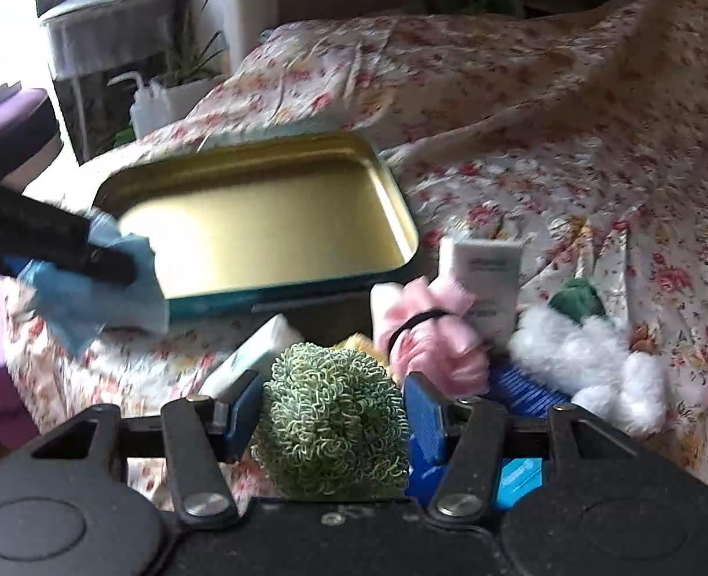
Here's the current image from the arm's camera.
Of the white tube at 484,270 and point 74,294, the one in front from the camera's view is point 74,294.
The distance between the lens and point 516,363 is 0.245 m.
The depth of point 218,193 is 0.444 m.
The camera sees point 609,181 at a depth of 0.450 m.
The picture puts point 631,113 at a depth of 0.569 m.
